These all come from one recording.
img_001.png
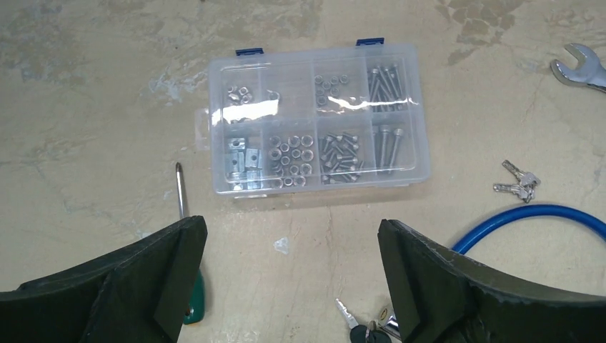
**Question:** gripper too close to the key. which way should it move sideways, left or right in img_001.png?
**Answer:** left

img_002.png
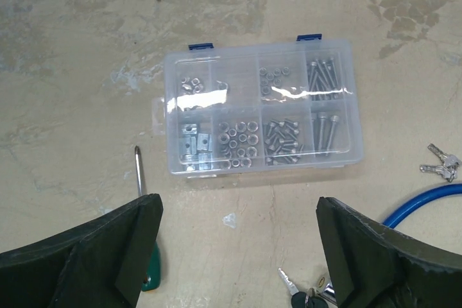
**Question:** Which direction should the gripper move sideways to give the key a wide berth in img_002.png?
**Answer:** left

